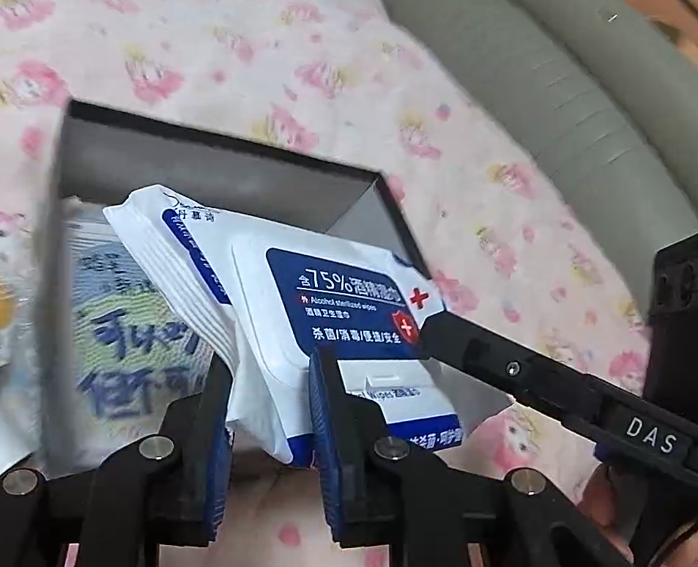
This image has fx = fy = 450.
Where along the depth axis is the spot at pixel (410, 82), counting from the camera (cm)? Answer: The camera sees the spot at pixel (410, 82) at a depth of 72.5 cm.
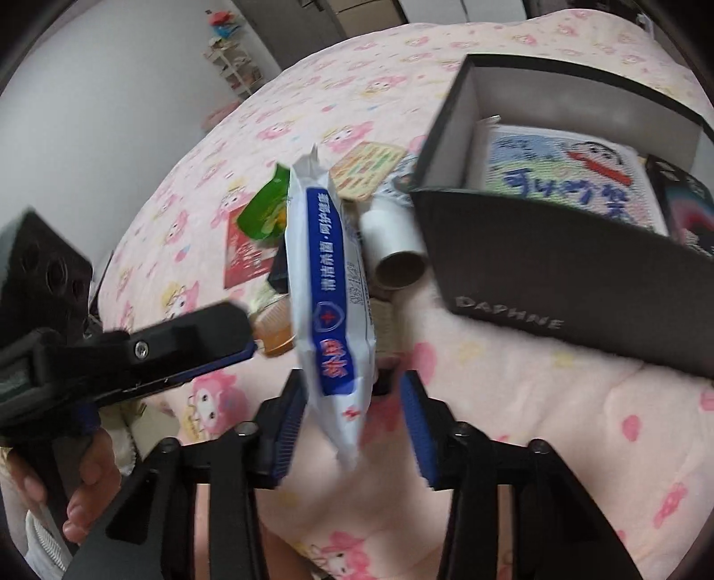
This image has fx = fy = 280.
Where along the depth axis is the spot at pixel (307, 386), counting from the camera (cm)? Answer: The camera sees the spot at pixel (307, 386) at a depth of 10.9 cm.
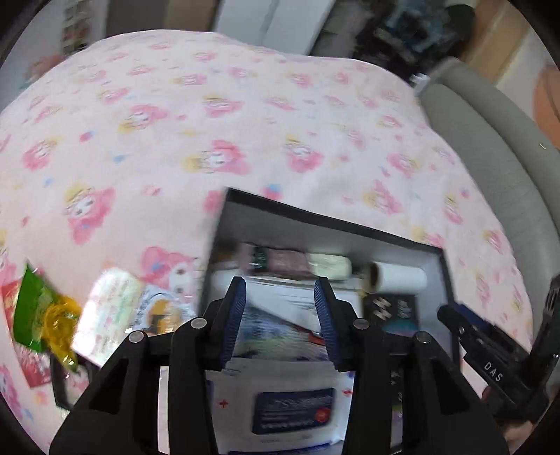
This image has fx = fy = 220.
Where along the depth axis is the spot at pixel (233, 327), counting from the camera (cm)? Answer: The camera sees the spot at pixel (233, 327) at a depth of 8.8 cm.
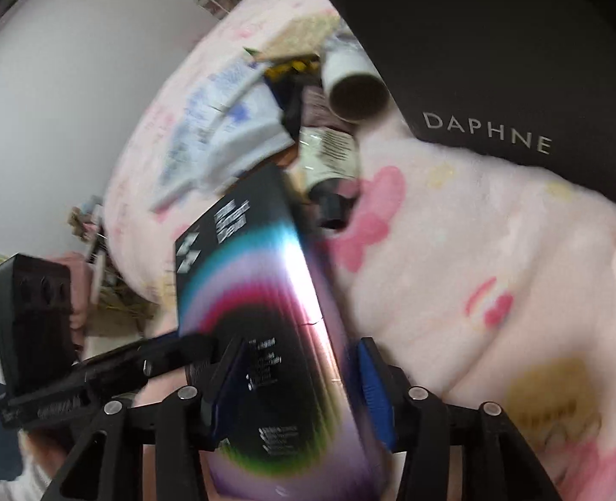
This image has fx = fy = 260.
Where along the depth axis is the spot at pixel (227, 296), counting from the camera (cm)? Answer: The camera sees the spot at pixel (227, 296) at a depth of 13.0 cm.
